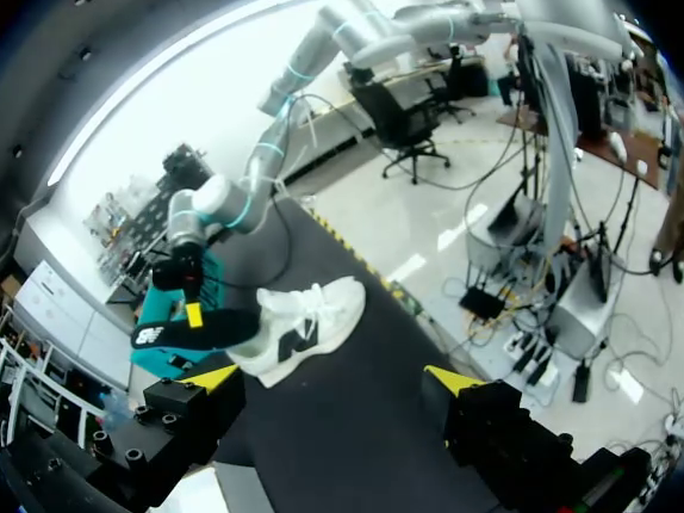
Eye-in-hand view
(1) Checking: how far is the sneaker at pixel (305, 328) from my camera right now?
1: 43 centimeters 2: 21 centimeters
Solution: 1: 43 centimeters
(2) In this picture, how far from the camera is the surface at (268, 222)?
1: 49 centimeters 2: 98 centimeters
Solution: 2: 98 centimeters
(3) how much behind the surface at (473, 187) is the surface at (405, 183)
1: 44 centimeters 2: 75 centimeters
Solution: 1: 44 centimeters
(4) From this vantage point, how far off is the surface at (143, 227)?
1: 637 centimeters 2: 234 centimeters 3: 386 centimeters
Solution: 2: 234 centimeters
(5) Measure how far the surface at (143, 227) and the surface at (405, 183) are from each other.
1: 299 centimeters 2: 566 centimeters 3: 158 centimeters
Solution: 1: 299 centimeters
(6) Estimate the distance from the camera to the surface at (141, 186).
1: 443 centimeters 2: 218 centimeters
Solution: 2: 218 centimeters
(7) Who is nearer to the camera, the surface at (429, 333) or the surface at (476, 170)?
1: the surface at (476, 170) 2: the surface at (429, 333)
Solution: 2: the surface at (429, 333)
